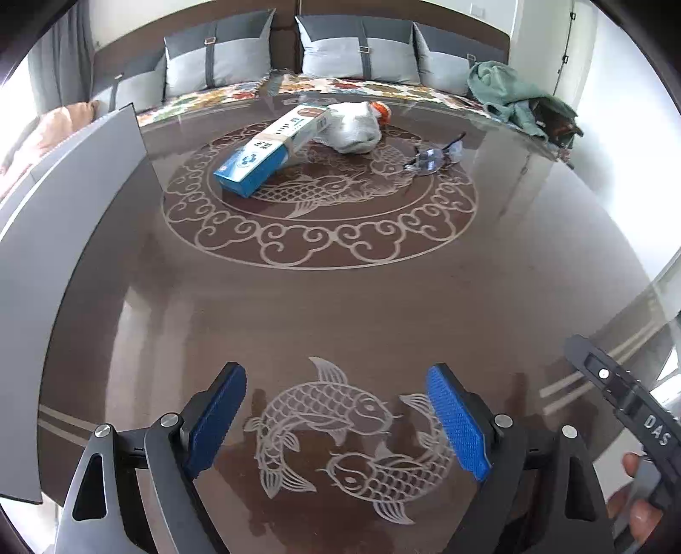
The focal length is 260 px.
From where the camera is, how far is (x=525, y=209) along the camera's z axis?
0.300 metres

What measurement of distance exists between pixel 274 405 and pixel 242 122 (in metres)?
0.326

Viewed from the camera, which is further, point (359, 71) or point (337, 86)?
point (359, 71)

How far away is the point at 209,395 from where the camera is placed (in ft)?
0.293

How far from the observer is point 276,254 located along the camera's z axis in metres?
0.175

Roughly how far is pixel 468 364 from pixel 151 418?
0.662 feet

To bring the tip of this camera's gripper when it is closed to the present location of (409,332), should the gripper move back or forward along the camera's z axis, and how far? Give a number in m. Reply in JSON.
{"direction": "forward", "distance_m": 0.033}

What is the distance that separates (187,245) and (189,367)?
8.9 cm

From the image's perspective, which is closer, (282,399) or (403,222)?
(282,399)

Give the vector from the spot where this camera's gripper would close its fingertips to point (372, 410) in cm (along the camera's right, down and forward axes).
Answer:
(2.2, 2.9, 0.5)

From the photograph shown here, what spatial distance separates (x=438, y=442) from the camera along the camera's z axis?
0.130 meters

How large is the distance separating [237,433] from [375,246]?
0.516ft

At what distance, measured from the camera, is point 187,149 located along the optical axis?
0.227 m

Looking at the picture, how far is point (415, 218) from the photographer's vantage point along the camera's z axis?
0.728ft

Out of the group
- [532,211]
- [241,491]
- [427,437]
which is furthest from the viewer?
[532,211]

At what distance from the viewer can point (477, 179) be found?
0.992 ft

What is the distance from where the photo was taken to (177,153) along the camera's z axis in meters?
0.221

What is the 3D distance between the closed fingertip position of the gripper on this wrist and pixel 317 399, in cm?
2.3

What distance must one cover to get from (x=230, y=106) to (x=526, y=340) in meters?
0.474

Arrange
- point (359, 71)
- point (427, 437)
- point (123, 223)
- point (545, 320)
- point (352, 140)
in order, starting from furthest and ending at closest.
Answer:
point (359, 71) → point (352, 140) → point (545, 320) → point (123, 223) → point (427, 437)

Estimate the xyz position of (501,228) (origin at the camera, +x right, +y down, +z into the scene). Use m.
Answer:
(0.196, -0.079, 0.252)

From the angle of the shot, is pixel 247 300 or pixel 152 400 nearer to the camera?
pixel 152 400

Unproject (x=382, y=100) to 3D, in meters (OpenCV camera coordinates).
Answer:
(0.098, -0.390, 0.409)

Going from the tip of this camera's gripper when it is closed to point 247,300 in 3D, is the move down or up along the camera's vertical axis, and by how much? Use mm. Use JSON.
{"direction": "up", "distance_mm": 32}

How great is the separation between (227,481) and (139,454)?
0.064m

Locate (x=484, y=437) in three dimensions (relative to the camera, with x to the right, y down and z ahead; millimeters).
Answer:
(48, 45, 64)

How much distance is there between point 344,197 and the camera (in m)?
0.218
